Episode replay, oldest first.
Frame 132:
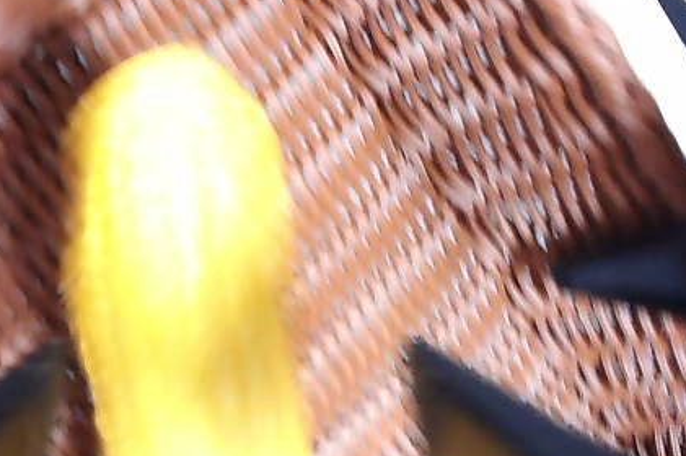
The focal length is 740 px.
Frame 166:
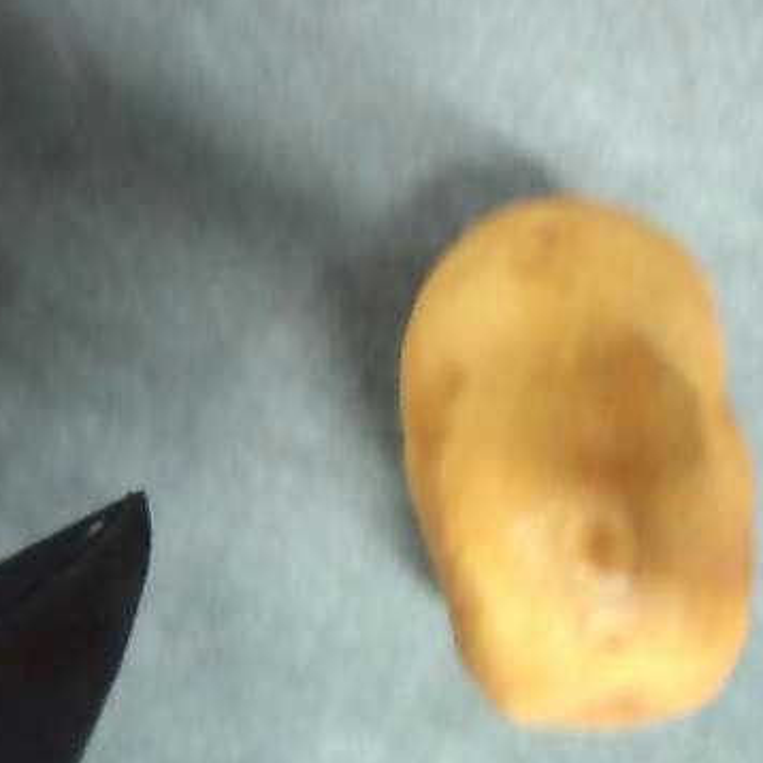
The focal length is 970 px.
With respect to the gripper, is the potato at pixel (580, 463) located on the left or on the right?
Right
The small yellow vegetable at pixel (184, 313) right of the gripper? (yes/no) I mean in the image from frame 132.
No
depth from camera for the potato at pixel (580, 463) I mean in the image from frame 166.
0.148 meters
